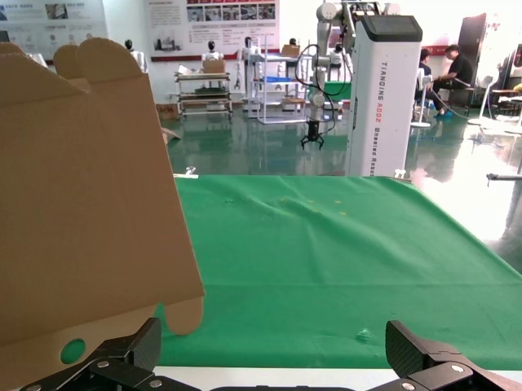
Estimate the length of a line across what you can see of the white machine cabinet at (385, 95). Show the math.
Real size ≈ 34.9 cm
Edges: (351, 92), (414, 99)
Apparent size = √((414 - 351)² + (99 - 92)²) = 63 px
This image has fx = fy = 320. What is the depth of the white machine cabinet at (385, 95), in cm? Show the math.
Depth = focal length · real size / apparent size = 320 · 34.9 / 63 = 177.3 cm
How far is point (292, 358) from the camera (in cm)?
32.2
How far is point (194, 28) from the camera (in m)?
5.945
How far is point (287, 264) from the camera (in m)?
0.484
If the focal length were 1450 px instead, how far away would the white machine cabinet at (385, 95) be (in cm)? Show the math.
Depth = focal length · real size / apparent size = 1450 · 34.9 / 63 = 803.3 cm
